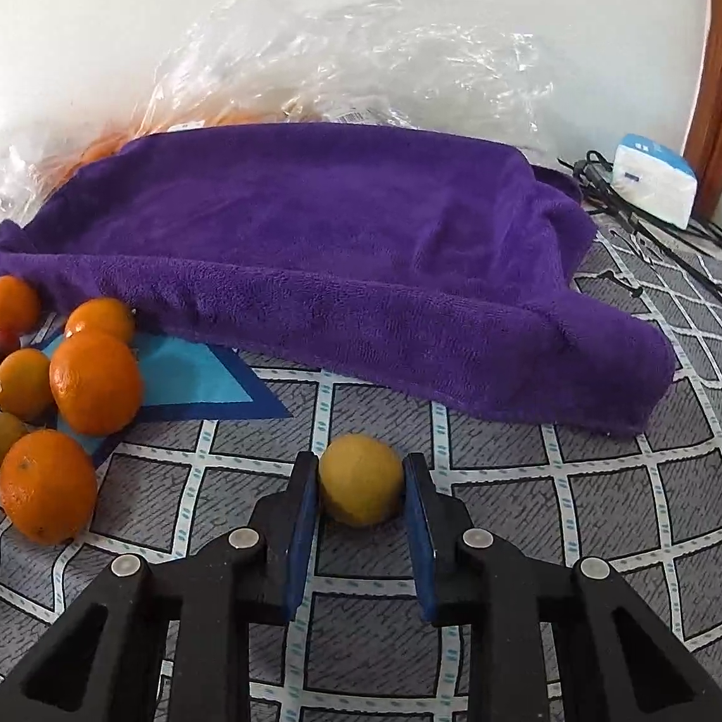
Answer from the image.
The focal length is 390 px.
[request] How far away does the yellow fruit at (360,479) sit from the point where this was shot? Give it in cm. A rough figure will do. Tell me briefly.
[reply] The yellow fruit at (360,479) has a depth from the camera of 10 cm.
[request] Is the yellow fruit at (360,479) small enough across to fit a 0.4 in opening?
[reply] no
